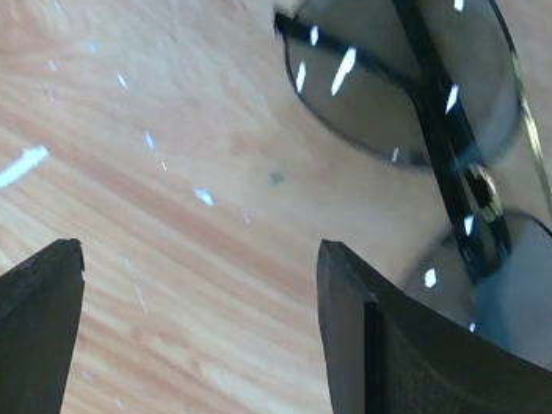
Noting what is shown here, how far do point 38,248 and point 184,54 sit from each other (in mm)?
95

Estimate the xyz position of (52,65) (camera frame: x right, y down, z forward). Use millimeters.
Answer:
(-74, -47, 216)

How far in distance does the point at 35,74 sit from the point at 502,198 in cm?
15.4

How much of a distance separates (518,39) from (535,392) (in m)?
0.14

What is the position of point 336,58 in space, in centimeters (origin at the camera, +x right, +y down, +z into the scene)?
(1.8, -4.4, 19.9)

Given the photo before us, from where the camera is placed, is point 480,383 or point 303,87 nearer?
point 480,383

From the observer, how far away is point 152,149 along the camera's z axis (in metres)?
0.22

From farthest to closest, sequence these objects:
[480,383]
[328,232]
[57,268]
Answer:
[328,232] → [57,268] → [480,383]

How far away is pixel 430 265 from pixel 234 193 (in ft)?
0.22

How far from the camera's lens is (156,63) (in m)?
0.21

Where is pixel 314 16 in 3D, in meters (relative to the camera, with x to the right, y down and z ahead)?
(0.011, -0.056, 0.195)

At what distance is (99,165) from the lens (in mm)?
227

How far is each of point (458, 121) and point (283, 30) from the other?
0.06 m

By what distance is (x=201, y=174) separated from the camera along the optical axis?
0.22m

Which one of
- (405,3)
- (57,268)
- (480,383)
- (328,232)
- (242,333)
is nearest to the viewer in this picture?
(480,383)

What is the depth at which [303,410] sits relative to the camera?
25.0cm

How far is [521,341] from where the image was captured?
222 millimetres

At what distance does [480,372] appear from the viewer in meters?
0.08

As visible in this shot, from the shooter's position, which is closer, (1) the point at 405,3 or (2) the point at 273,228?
(1) the point at 405,3

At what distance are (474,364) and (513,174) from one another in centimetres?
13.3

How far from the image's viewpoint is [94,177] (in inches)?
9.03

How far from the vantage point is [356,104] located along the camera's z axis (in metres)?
0.20

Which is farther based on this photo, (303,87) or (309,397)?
(309,397)
